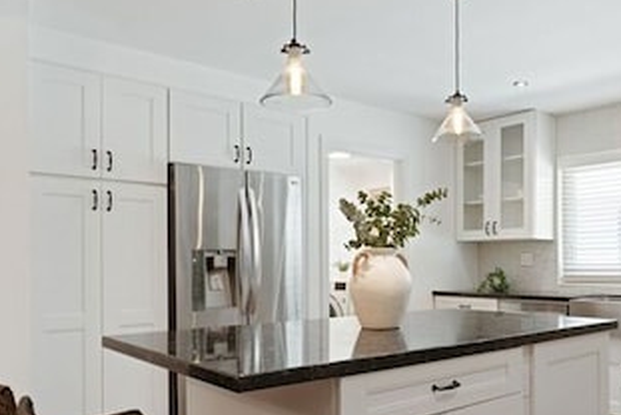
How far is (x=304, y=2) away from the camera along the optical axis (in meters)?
3.04

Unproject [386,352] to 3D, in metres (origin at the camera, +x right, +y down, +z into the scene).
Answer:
(0.22, 0.42, 1.71)

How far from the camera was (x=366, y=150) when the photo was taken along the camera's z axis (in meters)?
4.84

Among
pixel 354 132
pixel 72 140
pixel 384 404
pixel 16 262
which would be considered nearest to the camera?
pixel 384 404

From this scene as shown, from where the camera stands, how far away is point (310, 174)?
4470mm

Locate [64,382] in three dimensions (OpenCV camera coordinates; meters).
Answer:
(-1.31, 0.95, 3.40)

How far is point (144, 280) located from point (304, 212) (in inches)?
49.0

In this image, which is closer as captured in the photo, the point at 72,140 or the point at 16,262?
the point at 16,262

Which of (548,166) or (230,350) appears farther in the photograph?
(548,166)

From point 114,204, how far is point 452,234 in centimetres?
296

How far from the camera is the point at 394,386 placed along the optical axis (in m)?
1.68

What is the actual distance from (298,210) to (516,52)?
5.78 feet

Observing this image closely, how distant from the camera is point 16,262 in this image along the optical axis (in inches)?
114

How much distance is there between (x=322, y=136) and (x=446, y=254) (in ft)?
5.34

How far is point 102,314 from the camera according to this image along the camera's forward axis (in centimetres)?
355

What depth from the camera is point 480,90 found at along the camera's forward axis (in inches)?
172

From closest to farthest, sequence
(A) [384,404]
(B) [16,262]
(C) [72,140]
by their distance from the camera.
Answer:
(A) [384,404] → (B) [16,262] → (C) [72,140]

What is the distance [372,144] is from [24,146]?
264cm

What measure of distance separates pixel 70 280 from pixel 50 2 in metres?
1.40

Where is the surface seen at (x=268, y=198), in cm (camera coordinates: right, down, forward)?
(-26, -5, 416)

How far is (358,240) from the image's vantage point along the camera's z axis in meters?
2.34

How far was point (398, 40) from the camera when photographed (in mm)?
3468
